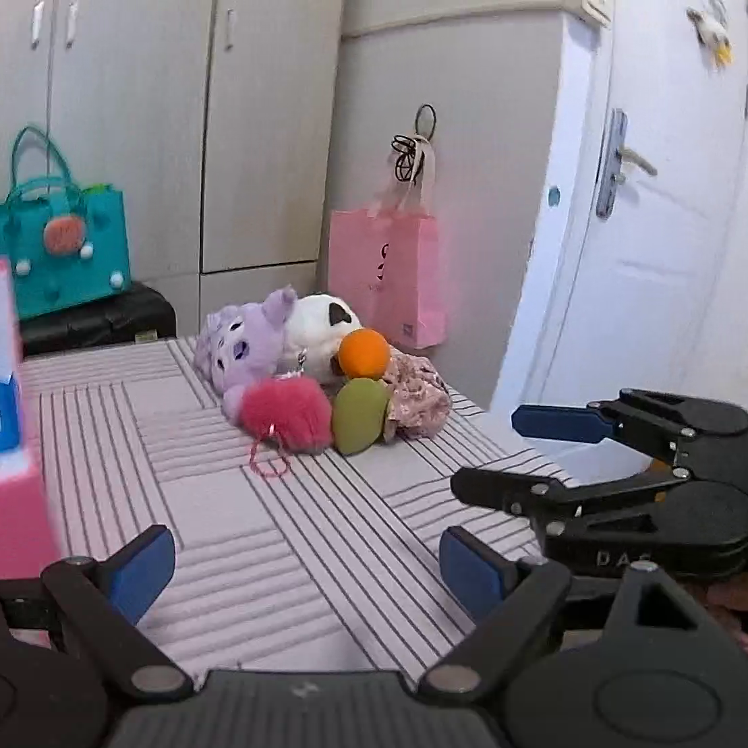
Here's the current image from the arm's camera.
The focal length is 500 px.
[request] If a box is put right beside the purple plush at <239, 342> on its left-hand side in the picture, is it horizontally closer to the green egg-shaped sponge than the purple plush at <239, 342> is?
[reply] no
[request] Horizontally in the camera view, the space between the green egg-shaped sponge and the purple plush at <239, 342> lies on which side of the green egg-shaped sponge, right or left?
[reply] left
